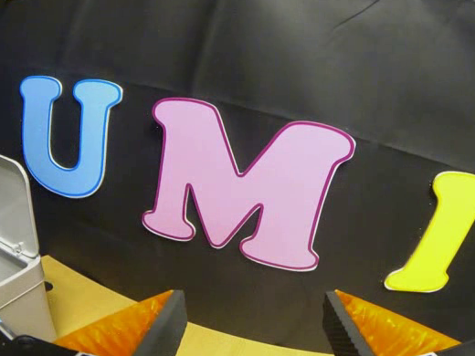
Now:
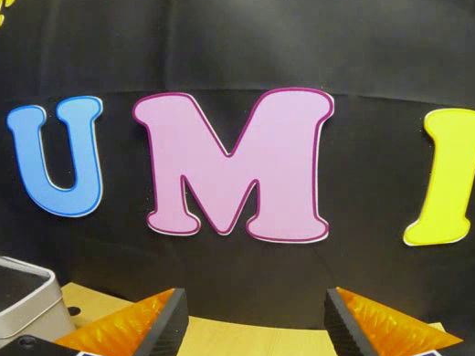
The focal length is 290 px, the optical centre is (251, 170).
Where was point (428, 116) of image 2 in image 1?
[439, 176]
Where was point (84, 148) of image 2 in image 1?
[94, 132]
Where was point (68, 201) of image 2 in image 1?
[66, 180]
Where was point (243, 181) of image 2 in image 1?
[248, 202]
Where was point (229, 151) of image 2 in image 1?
[241, 171]
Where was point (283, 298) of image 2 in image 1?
[254, 314]
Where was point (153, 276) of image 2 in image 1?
[136, 268]
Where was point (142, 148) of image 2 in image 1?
[153, 146]
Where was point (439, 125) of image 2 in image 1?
[447, 186]
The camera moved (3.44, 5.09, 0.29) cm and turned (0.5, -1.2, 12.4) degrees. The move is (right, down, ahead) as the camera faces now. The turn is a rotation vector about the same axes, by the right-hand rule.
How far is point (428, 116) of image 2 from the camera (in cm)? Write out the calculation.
Match in image 1: (439, 176)
Lens distortion: too large to triangulate
Estimated depth ≈ 48.1 cm
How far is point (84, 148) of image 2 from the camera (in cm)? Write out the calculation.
Match in image 1: (94, 132)
Lens distortion: too large to triangulate
Estimated depth ≈ 61.1 cm
